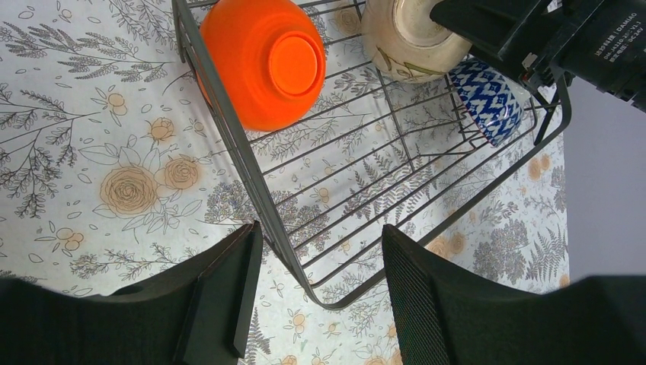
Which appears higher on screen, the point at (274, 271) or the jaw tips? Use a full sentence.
In the picture, the jaw tips appear higher than the point at (274, 271).
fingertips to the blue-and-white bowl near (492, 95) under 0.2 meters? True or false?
False.
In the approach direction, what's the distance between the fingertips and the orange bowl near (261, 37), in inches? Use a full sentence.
Moving straight along its axis, the tool tip reaches the level of the orange bowl near (261, 37) after 5.6 inches.
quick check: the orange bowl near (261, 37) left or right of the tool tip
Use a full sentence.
To bring the tool in line with the orange bowl near (261, 37), nudge it left.
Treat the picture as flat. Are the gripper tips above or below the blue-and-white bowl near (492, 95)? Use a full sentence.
The gripper tips appear below the blue-and-white bowl near (492, 95) in the picture.
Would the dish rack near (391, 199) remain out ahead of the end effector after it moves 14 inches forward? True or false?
False.
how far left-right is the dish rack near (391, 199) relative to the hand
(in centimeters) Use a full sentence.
Seen from the wrist camera, the dish rack near (391, 199) is offset from the fingertips by 8.3 centimeters right.
